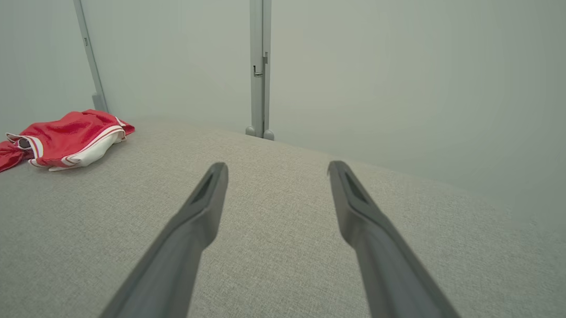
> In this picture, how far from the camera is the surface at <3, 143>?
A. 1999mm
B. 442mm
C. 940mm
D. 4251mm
B. 442mm
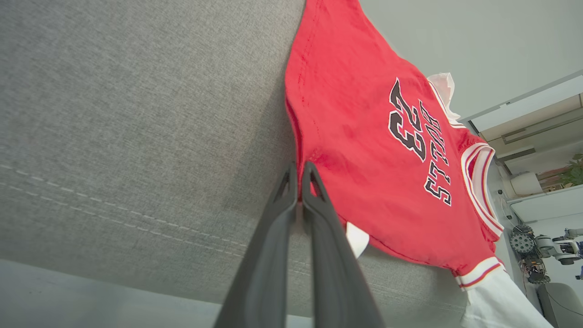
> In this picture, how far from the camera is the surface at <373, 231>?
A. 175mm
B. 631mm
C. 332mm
A. 175mm
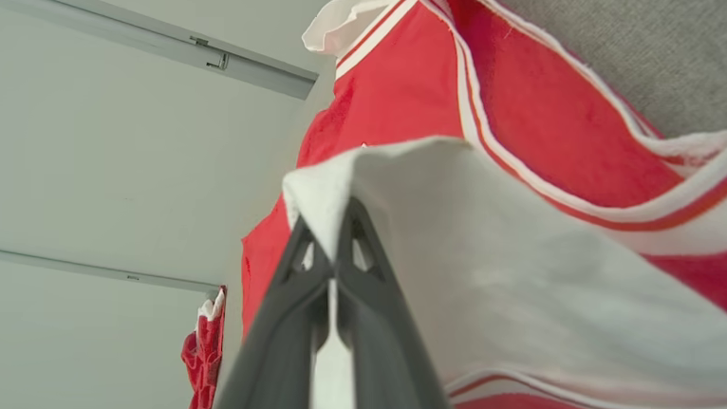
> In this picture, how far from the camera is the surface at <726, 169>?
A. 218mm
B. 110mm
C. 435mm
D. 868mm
B. 110mm
